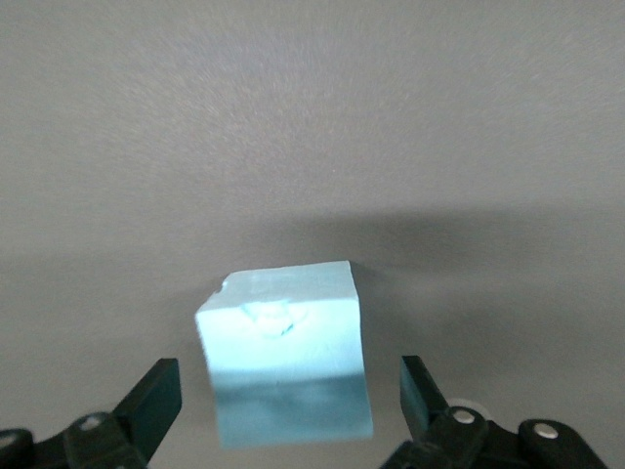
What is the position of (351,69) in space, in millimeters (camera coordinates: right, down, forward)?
(16, -77, 172)

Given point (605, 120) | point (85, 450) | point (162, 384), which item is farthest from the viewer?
point (605, 120)

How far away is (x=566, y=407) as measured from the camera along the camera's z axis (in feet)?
0.647

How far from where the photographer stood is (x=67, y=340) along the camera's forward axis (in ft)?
0.643

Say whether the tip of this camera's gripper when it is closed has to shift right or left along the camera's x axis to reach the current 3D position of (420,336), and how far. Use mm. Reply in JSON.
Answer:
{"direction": "right", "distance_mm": 64}

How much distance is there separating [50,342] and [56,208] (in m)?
0.071

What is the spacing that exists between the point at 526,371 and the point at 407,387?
0.094 m

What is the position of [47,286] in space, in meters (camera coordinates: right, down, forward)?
(-0.137, 0.025, 0.191)

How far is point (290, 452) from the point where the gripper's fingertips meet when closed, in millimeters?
67

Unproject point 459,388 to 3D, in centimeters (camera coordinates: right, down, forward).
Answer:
(7.5, 7.8, 19.6)

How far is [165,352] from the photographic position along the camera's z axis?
0.643ft

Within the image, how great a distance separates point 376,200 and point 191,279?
0.326ft

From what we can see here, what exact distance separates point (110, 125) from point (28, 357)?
5.11 inches

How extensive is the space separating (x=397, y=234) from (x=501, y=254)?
0.052m

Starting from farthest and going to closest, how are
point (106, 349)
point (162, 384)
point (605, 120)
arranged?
point (106, 349)
point (605, 120)
point (162, 384)

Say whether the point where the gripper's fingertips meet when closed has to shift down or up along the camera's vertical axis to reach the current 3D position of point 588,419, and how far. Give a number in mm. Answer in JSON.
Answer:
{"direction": "down", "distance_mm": 33}

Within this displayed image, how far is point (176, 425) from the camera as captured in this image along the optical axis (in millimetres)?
203

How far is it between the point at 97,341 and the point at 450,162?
0.200 m

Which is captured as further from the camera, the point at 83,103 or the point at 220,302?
the point at 83,103

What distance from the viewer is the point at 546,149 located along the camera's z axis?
17.6cm

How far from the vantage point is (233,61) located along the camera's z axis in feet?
0.565

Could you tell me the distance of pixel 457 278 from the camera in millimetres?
187

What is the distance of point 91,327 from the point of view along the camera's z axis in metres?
0.195

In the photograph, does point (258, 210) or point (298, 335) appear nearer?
point (298, 335)

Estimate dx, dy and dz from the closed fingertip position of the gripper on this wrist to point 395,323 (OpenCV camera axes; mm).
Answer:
(51, -19, 27)

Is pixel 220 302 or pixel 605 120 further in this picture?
pixel 605 120

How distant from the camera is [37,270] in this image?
190mm
